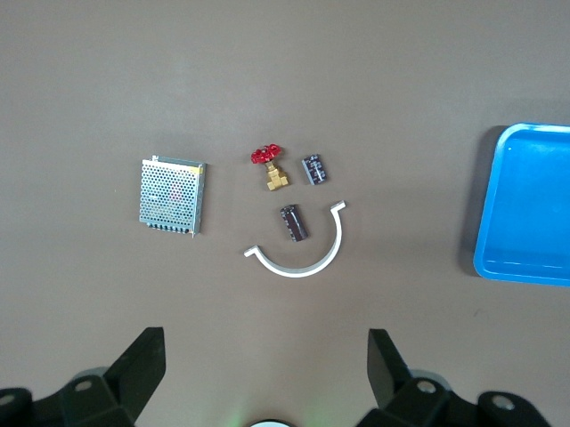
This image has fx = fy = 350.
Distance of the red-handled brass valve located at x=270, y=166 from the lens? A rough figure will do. I'd say 58 centimetres.
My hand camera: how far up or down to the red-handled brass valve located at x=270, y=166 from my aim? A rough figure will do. I'd say 11 centimetres up.
